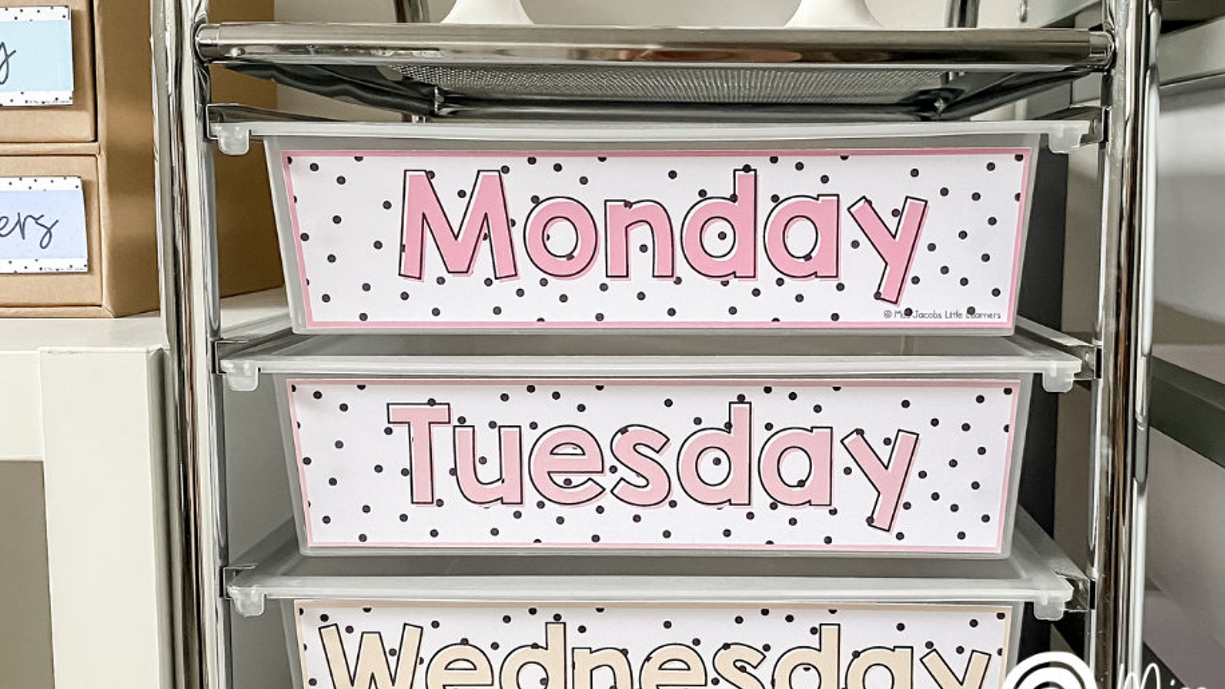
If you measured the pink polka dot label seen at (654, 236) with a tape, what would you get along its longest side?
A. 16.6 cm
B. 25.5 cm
B. 25.5 cm
